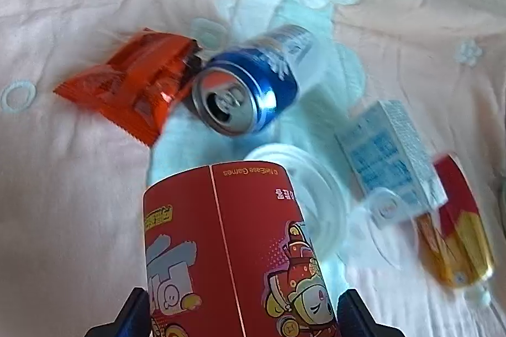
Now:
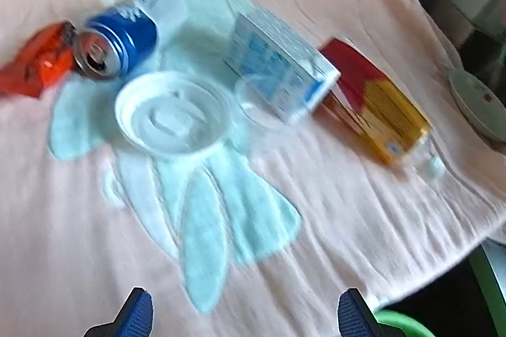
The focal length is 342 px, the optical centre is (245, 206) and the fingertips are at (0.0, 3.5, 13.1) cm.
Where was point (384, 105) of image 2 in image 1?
[467, 237]
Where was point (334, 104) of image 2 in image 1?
[424, 219]
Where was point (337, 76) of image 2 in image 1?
[444, 202]
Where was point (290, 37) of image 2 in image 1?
[417, 149]
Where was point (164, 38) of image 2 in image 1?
[296, 101]
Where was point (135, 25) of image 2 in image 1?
[280, 82]
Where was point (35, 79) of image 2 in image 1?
[146, 112]
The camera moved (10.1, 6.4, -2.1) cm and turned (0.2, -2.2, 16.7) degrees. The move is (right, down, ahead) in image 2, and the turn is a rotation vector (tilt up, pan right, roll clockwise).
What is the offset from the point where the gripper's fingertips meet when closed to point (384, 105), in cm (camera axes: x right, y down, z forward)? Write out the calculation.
Match in image 1: (467, 237)
Lens distortion: too large to triangulate
Estimated depth ≈ 30.2 cm
Right of the camera ≈ 13.4 cm
Down from the camera ≈ -9.8 cm
From the fingertips = (right, down, depth) − fingertips = (13.4, -9.8, 30.2) − (0.0, 3.5, 13.1) = (13.4, -13.3, 17.1) cm
Between the fingers? no
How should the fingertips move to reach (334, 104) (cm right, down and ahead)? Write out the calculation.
Match in image 1: (424, 219)
Lens distortion: too large to triangulate
Estimated depth ≈ 33.1 cm
Right of the camera ≈ 9.1 cm
Down from the camera ≈ -10.5 cm
From the fingertips = (right, down, depth) − fingertips = (9.1, -10.5, 33.1) − (0.0, 3.5, 13.1) = (9.1, -14.0, 20.0) cm
Between the fingers? no
